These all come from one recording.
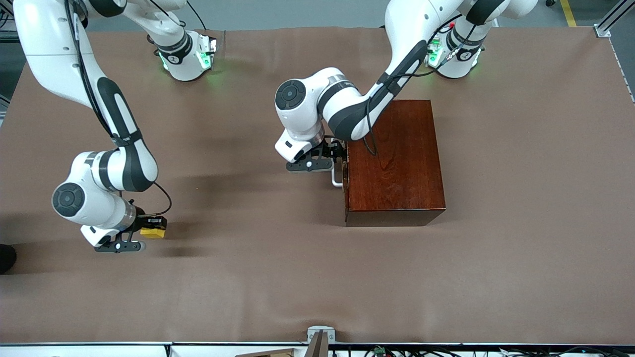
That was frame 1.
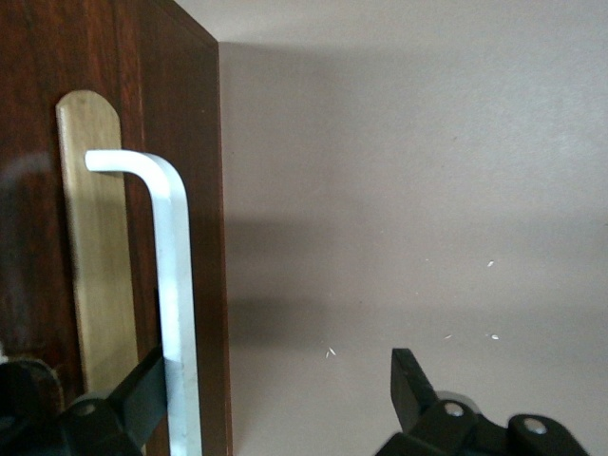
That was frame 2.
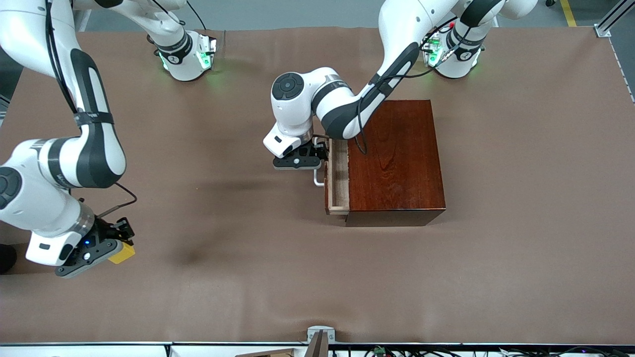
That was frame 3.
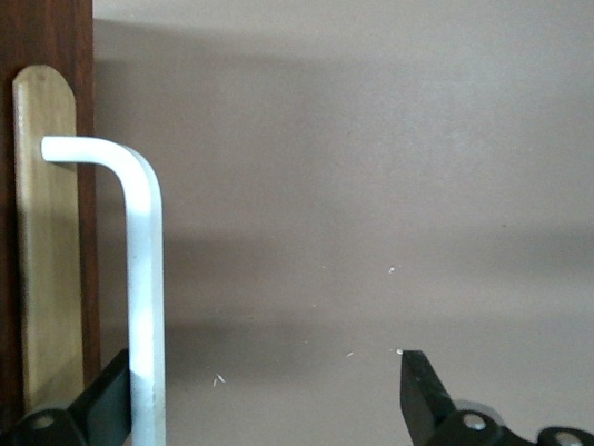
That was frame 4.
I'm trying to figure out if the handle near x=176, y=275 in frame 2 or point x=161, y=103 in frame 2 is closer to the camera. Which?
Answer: the handle near x=176, y=275 in frame 2
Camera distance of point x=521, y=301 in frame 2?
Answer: 0.261 m
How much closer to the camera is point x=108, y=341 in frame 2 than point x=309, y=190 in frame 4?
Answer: 0.140 m
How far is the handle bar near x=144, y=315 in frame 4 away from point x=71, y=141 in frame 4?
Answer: 0.057 m
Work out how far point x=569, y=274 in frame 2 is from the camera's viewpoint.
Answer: 0.253 m
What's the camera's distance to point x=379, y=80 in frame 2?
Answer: 0.256 m
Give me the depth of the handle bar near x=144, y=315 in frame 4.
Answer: 0.130 m
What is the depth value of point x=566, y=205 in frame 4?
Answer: 0.271 m
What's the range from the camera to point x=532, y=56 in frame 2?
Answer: 0.238 m
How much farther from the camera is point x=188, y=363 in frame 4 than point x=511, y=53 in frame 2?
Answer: 0.050 m
